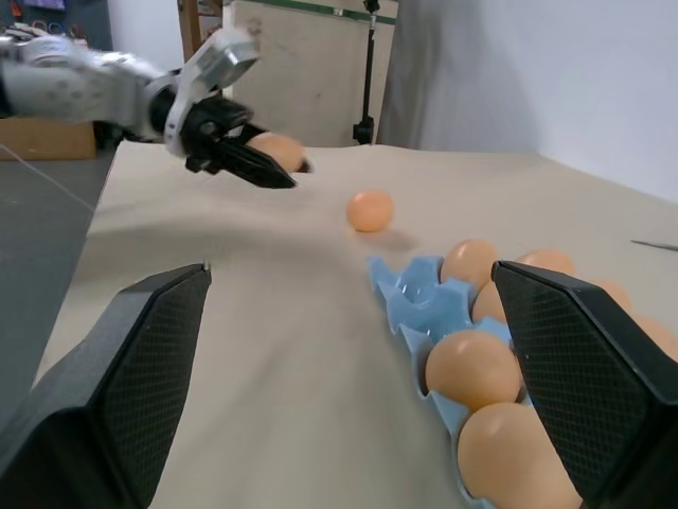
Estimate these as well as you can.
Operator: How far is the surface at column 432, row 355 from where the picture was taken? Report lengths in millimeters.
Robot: I'd estimate 192 mm.
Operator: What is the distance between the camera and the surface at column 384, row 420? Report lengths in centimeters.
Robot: I'd estimate 21.2 cm.
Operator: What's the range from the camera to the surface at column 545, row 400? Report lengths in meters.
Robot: I'd estimate 0.082 m.
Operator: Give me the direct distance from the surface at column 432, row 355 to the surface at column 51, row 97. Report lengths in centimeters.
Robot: I get 34.6 cm.
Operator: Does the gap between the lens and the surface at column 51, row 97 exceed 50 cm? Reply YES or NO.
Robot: NO
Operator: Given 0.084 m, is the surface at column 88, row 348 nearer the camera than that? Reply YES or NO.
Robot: YES
